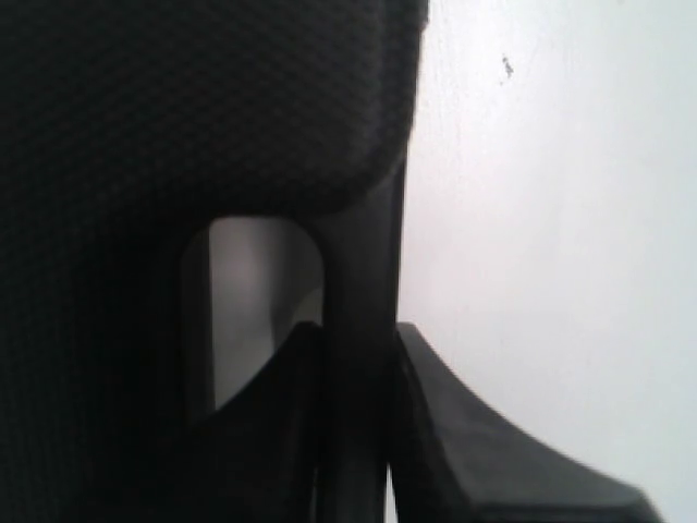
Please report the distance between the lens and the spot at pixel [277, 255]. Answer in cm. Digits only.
14
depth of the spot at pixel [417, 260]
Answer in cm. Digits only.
14
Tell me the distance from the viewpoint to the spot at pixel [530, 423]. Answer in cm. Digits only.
16
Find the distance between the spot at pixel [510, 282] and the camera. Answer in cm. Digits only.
14
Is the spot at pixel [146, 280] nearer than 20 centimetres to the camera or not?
yes
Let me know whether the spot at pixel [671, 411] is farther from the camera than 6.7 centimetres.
yes
